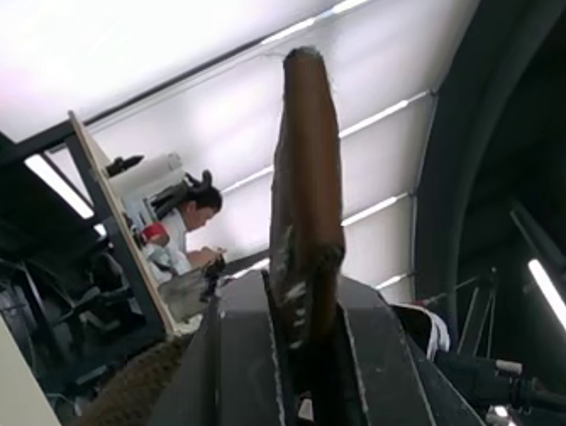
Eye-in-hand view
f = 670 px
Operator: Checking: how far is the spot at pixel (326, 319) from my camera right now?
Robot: 0.076 meters
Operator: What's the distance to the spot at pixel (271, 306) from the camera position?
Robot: 0.082 meters
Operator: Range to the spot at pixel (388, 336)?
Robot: 0.075 meters
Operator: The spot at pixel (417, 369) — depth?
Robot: 0.073 meters
